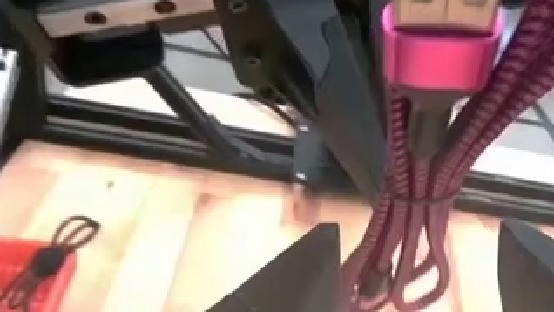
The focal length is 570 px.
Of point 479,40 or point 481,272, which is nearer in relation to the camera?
point 479,40

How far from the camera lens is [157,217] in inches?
24.02

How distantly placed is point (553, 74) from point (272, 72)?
10.5 cm

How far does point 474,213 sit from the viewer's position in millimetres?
699

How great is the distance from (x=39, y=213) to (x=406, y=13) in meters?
0.571

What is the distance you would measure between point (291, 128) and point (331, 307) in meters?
0.697

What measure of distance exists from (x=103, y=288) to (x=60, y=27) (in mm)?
393

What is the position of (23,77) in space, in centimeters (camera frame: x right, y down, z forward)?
(-26.0, -8.2, 63.9)

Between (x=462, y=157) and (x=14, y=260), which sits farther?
(x=14, y=260)

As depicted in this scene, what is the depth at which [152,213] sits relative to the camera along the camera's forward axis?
61.2 centimetres

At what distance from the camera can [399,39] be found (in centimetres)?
8.3

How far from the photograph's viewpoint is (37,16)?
0.549ft

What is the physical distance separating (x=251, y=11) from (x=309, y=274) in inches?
3.80

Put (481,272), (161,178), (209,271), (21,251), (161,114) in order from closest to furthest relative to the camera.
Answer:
(21,251), (209,271), (481,272), (161,178), (161,114)

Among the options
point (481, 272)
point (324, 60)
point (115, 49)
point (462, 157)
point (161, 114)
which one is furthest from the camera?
point (161, 114)

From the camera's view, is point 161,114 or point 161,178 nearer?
point 161,178

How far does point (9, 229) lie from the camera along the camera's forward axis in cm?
56.7

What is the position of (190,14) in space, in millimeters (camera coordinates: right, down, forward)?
(-25, -43, 178)

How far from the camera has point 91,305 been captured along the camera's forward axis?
50.7cm

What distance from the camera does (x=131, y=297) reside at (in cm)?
52.1

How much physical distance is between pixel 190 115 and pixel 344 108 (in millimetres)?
532

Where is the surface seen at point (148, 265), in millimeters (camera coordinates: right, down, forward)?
(-115, 102, 552)

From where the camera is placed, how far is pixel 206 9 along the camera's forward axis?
17.5cm
